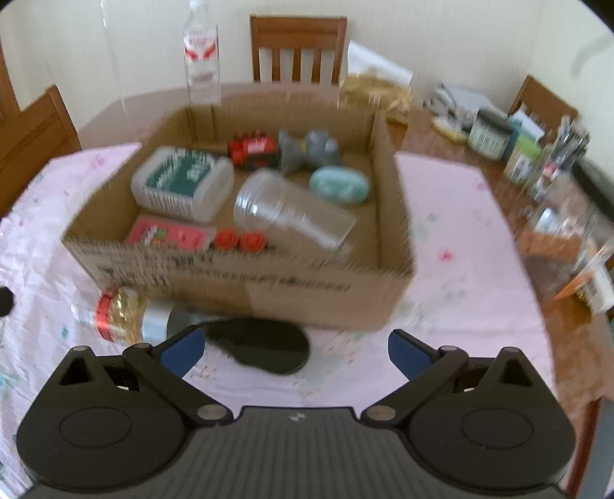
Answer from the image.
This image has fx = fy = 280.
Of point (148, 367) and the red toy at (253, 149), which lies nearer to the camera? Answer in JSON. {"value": "point (148, 367)"}
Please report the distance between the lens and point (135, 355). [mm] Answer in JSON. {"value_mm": 77}
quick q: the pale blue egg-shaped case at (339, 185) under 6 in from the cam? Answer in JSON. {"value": false}
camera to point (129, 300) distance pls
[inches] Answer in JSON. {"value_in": 6.9}
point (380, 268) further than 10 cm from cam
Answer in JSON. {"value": true}
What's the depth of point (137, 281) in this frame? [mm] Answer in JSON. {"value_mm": 188}
